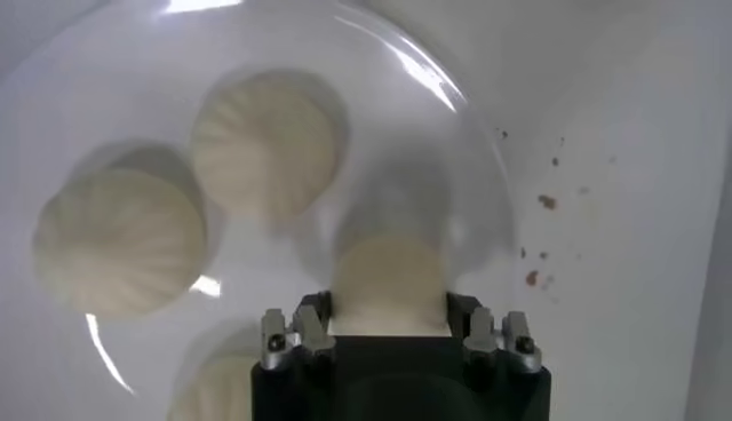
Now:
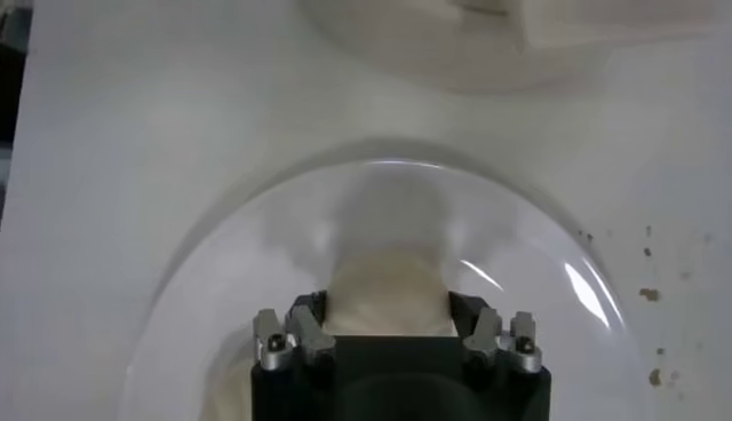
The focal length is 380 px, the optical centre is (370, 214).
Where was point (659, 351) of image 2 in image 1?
[542, 255]
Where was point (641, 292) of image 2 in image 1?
[539, 198]
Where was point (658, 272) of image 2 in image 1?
[560, 183]
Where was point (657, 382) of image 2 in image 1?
[533, 282]
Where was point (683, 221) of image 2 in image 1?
[595, 139]
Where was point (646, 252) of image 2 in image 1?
[554, 161]
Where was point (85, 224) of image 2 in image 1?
out of view
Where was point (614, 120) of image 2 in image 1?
[556, 24]
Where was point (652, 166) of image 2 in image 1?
[580, 79]
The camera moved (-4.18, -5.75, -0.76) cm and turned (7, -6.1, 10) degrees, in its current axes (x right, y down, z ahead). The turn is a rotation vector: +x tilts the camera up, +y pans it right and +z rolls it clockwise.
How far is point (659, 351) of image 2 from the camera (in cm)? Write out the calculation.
In image 1: (542, 255)
Lens distortion: small
With the camera's turn undone = (542, 255) rotated by (-7, 6.1, -10) degrees = (606, 270)
Parallax in y = 270 − 351 = -81 px
Pixels from centre = 270 − 214 = 56 px
Depth = (focal length × move down − pixels from centre × move ahead) / parallax = (380 × (-5.75) − 56 × (-0.76)) / (-81) = (-2185 − (-42.56)) / (-81) = -2142.44 / (-81) = 26.4 cm
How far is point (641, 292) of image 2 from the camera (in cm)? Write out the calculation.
In image 1: (539, 198)
Lens distortion: small
With the camera's turn undone = (539, 198) rotated by (-7, 6.1, -10) degrees = (588, 210)
Parallax in y = 210 − 292 = -82 px
Pixels from centre = 210 − 214 = -4 px
Depth = (focal length × move down − pixels from centre × move ahead) / parallax = (380 × (-5.75) − (-4) × (-0.76)) / (-82) = (-2185 − 3.04) / (-82) = -2188.04 / (-82) = 26.7 cm
